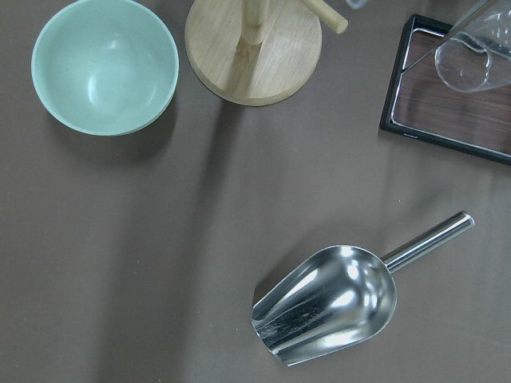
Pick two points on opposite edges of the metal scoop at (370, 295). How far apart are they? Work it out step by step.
Actual size: about 8.4 cm
Edge pixels: (353, 246), (383, 328)
Size in pixels = sqrt((383 - 353)^2 + (328 - 246)^2) = 87 px
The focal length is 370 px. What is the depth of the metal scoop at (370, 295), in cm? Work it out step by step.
Depth = focal length * actual size / size in pixels = 370 * 8.4 / 87 = 35.7 cm
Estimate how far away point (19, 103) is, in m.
0.39
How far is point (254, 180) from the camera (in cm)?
40.1
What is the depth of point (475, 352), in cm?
40.1
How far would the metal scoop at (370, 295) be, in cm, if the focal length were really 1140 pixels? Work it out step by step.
Depth = focal length * actual size / size in pixels = 1140 * 8.4 / 87 = 110.1 cm
